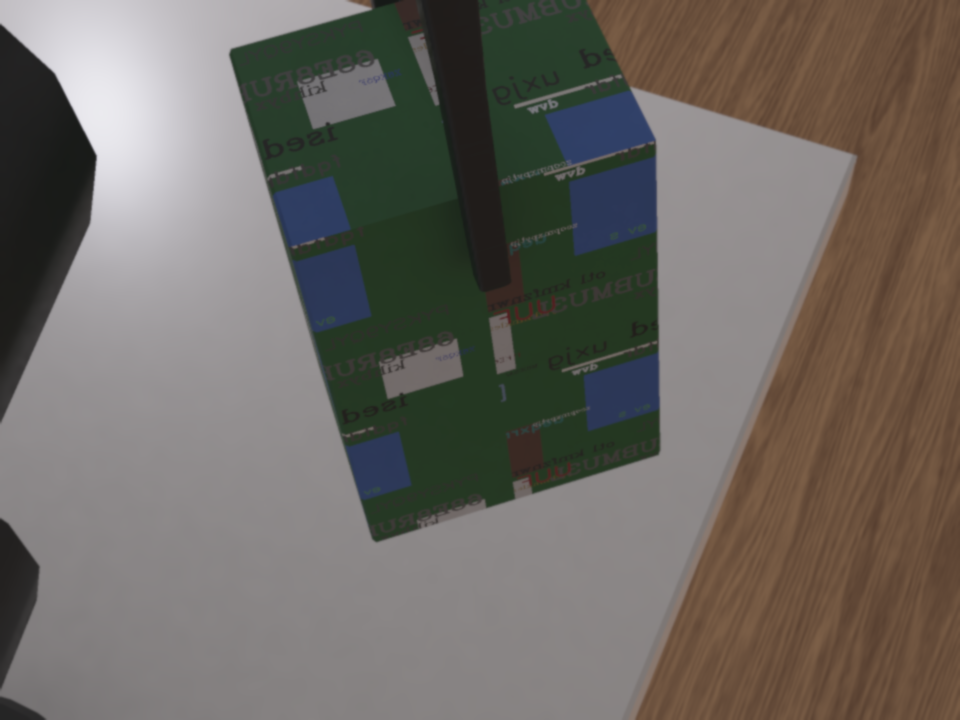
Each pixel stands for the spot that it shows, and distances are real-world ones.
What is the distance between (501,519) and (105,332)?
7.42 inches

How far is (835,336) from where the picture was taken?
1.855 meters

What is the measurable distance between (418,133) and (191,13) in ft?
1.688

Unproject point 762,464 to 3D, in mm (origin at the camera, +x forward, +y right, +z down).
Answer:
(1757, 282, 104)

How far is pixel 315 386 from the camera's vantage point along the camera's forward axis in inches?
28.43

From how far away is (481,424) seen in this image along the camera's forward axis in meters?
0.428

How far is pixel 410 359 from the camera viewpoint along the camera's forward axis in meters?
0.398

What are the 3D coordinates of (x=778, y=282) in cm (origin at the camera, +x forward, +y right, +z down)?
(75.8, 12.9, -3.3)

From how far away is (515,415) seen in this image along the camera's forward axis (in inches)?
16.89

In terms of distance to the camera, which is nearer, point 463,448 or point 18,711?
point 463,448

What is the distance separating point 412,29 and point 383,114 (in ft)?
0.084

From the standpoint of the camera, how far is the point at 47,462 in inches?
27.49

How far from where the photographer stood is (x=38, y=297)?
0.333 m

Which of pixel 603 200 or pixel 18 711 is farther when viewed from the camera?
pixel 18 711

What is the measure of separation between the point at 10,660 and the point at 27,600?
19 millimetres

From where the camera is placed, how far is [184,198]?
2.569 ft

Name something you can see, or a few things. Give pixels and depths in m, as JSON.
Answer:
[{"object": "box", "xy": [400, 268], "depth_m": 0.372}]
